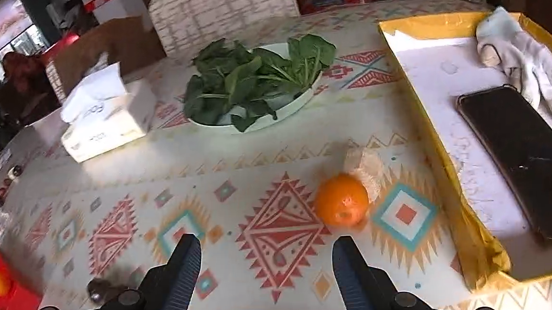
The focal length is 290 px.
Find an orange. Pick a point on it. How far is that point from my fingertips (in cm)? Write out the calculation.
Where the fingertips would meet: pixel (267, 245), depth ≈ 12.9 cm
Orange: pixel (341, 202), depth ≈ 18.2 cm
Ahead = object depth - fingertip depth = 18.2 - 12.9 = 5.3 cm
Right of the fingertips ≈ 4.8 cm
Down from the fingertips ≈ -1.3 cm
Distance = √(ahead² + right² + down²) = √(5.3² + 4.8² + (-1.3)²) = 7.3 cm
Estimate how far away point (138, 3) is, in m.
2.259
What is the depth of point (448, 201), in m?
0.164
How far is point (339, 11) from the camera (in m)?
0.471
